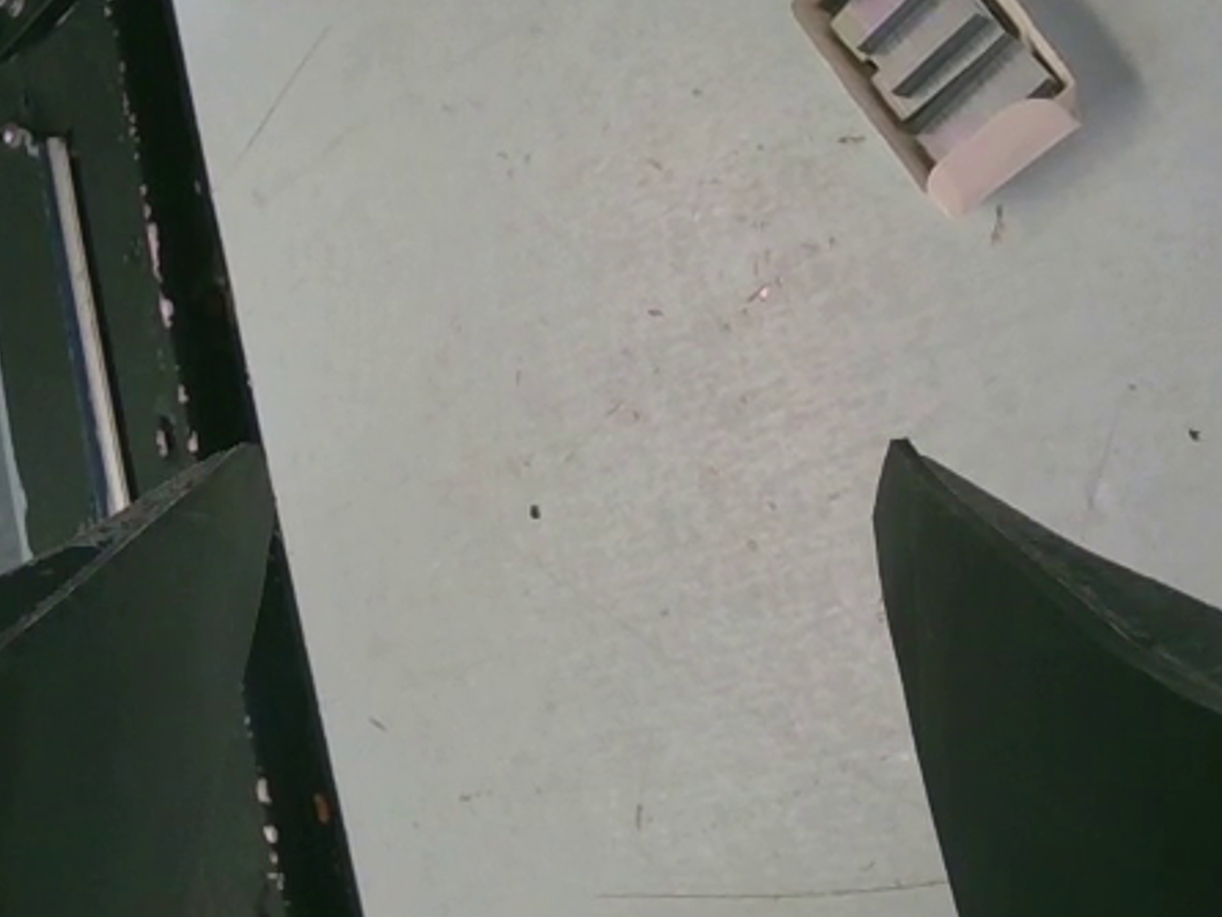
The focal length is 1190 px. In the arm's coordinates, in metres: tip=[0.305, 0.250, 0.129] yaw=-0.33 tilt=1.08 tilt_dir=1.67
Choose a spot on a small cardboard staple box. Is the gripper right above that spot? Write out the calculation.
Small cardboard staple box: at (1011, 138)
Going straight down, the gripper lands at: (930, 443)
Error right in the picture ≈ 0.023 m
Error up in the picture ≈ 0.057 m
Picture right, in the arm's axes = (cos(yaw), sin(yaw)) = (cos(-0.33), sin(-0.33)) = (0.946, -0.324)
Picture up, in the arm's axes = (-sin(yaw), cos(yaw)) = (0.324, 0.946)
Move = error right × picture right + error up × picture up = 0.023 × (0.946, -0.324) + 0.057 × (0.324, 0.946) = (0.040, 0.046) m
Goal = tip + move = (0.305, 0.250) + (0.040, 0.046) = (0.345, 0.296) m
Length of the move = √(0.040² + 0.046²) = 0.061 m
Lined up (within 0.02 m)? 0.061 ≥ 0.02, so no
